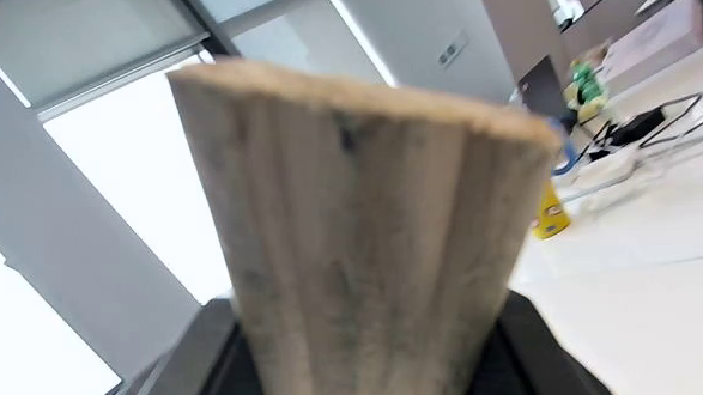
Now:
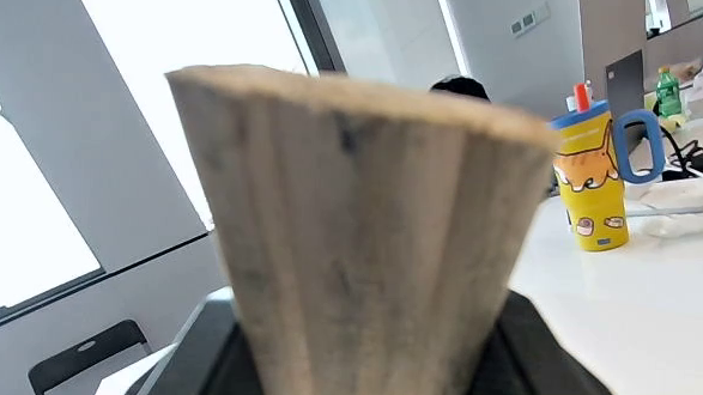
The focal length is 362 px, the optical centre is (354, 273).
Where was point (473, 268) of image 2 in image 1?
on the gripper
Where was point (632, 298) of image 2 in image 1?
[579, 267]
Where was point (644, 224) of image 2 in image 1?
[579, 204]
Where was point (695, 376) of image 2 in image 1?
[628, 314]
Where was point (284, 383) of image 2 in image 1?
on the gripper
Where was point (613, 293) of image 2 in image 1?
[565, 268]
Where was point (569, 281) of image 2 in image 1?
[531, 268]
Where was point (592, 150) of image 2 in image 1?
hidden
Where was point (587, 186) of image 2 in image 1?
hidden
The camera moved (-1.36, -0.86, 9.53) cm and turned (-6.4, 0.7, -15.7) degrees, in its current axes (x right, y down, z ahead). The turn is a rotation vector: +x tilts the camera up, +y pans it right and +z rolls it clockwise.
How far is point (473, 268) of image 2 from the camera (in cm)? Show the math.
Same point in image 1: it moves with the camera, so can't triangulate
Estimated depth ≈ 6.2 cm
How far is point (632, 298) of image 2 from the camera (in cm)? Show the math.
Same point in image 1: (579, 267)
Lens distortion: small
Corrected for the turn = (579, 267) rotated by (6.4, -0.7, 15.7) degrees = (571, 287)
Parallax in x = 571 - 632 = -61 px
Pixels from centre = 571 - 354 = 217 px
Depth = (focal length × move right - pixels from centre × move ahead) / parallax = (362 × (-1.36) - 217 × 9.53) / (-61) = (-492.32 - 2068.01) / (-61) = -2560.33 / (-61) = 42.0 cm
